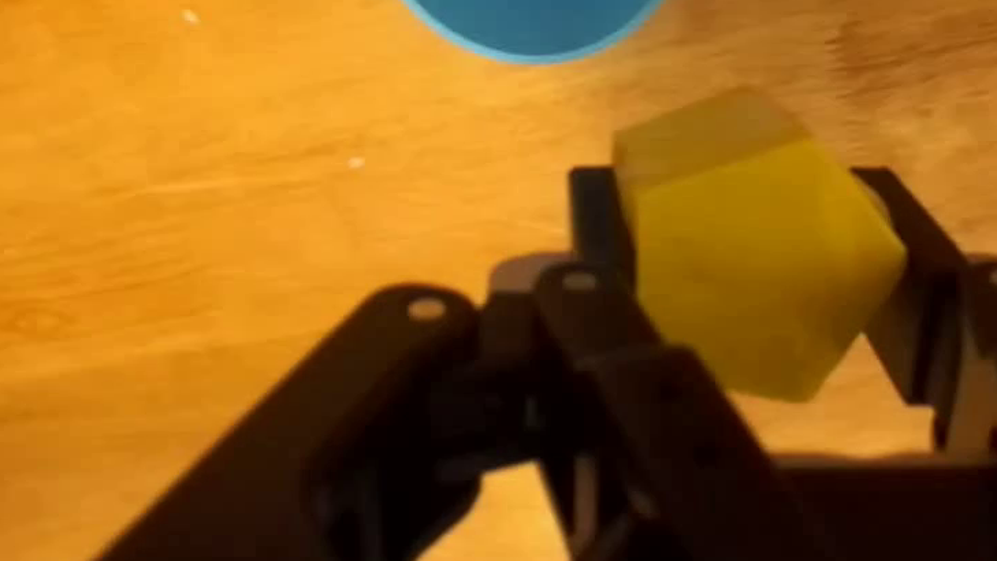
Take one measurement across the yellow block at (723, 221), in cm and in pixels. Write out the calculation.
Physical span ~ 5.1 cm
Edges: (620, 132), (856, 335)
Span in the image = sqrt((856 - 620)**2 + (335 - 132)**2) = 311 px
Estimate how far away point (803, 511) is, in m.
0.08
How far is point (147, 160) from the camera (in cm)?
39.9
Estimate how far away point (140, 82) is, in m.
0.38
